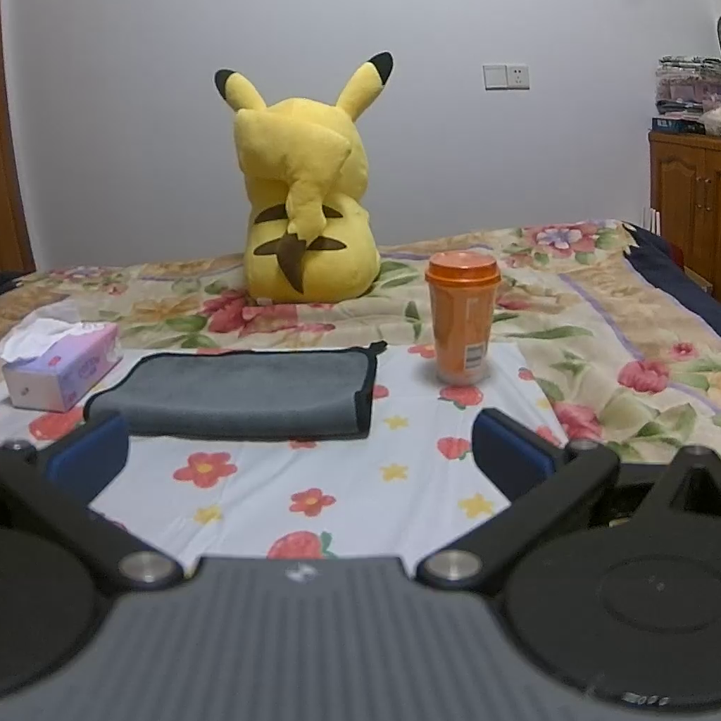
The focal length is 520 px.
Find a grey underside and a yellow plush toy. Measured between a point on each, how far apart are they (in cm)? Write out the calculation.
Grey underside: pixel (251, 396), depth ≈ 53.6 cm
Yellow plush toy: pixel (301, 158), depth ≈ 80.9 cm
Gap across the image ≈ 32.4 cm
Depth gap = 80.9 − 53.6 = 27.3 cm
Straight-line distance = √(gap across the image² + depth gap²) = √(32.4² + 27.3²) = 42.4 cm
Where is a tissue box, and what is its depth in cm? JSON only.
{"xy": [51, 381], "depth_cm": 54.2}
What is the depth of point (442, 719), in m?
0.034
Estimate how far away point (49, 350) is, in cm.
57.7
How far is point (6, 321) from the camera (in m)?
0.867
